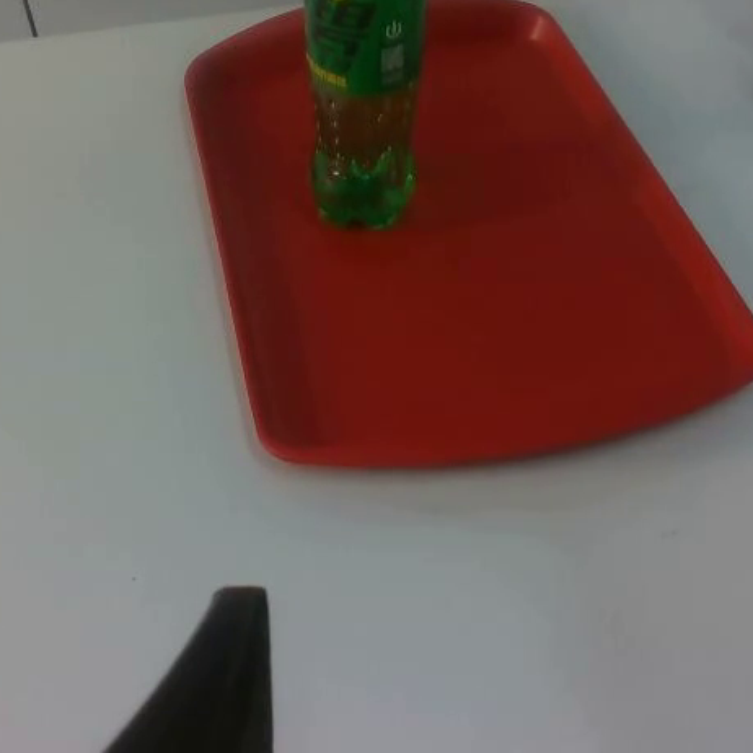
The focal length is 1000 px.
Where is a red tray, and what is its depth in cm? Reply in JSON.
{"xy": [543, 308], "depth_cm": 53.0}
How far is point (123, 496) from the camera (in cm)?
46.8
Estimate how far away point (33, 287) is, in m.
0.56
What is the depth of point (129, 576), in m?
0.44
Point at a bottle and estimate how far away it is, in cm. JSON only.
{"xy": [365, 15], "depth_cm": 46.5}
